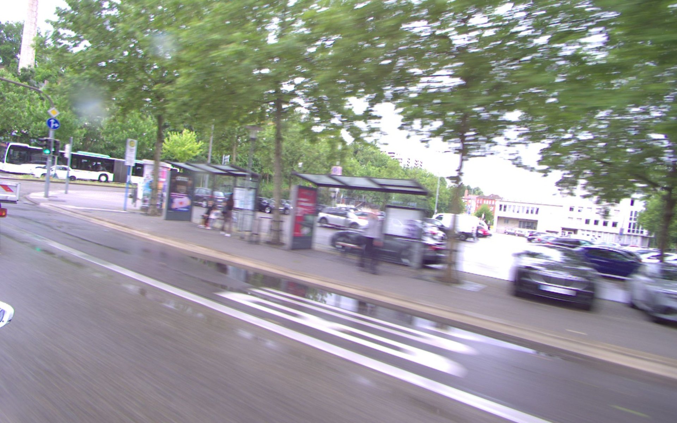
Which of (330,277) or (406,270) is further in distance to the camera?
(406,270)

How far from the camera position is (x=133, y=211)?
19.4 metres

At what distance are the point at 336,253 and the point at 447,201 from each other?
6777 centimetres

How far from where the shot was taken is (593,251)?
60.1 feet

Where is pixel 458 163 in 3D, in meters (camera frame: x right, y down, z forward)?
(3.44, -1.60, 10.11)

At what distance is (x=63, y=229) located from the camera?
10.9m

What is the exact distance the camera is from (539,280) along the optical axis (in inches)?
332

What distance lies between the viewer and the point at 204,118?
46.0ft

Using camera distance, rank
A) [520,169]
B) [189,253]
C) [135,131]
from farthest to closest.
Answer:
[135,131] → [520,169] → [189,253]

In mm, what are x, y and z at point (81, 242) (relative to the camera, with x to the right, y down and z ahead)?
(-6697, 545, 9011)

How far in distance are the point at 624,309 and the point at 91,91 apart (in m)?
20.6

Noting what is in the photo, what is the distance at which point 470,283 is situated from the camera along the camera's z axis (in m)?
10.7

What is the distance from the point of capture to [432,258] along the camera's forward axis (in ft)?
41.8

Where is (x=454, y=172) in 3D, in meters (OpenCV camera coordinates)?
(3.77, -1.52, 11.42)

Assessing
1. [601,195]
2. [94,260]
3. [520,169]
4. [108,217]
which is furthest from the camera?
[601,195]

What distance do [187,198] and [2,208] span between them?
9.69 metres

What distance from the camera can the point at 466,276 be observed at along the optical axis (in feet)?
41.6

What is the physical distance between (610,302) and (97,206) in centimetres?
2352

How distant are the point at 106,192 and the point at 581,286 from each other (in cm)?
3185

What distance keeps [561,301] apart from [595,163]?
11092 millimetres

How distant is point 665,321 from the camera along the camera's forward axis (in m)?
7.88

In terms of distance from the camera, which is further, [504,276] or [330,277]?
[504,276]
